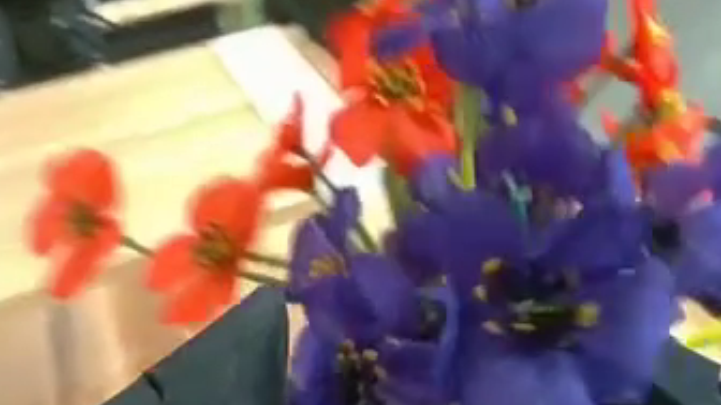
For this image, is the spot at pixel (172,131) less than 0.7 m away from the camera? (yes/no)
Yes.

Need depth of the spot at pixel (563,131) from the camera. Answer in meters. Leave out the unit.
0.080

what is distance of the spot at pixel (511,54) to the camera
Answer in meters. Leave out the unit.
0.083

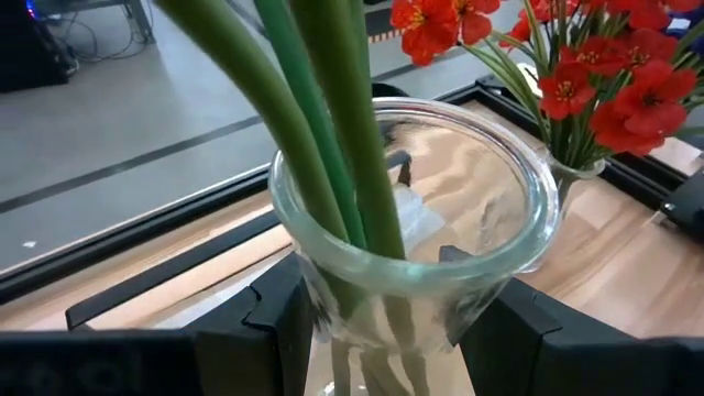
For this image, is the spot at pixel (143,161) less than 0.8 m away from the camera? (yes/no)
No.

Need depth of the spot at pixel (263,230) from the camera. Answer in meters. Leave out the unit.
0.414

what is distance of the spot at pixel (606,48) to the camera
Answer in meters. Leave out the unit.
0.194

